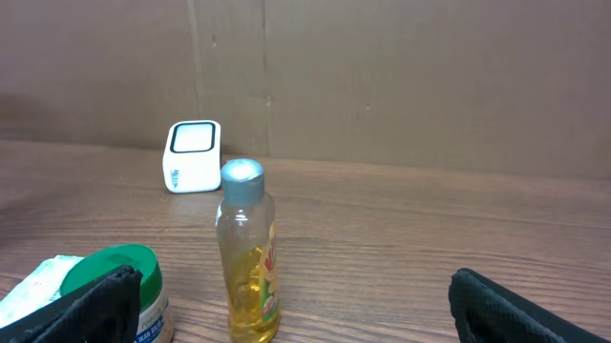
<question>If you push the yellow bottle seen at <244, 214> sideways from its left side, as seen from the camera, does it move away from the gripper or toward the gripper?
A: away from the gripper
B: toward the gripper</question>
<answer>B</answer>
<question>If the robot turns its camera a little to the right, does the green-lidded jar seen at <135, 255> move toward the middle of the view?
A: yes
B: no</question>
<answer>B</answer>
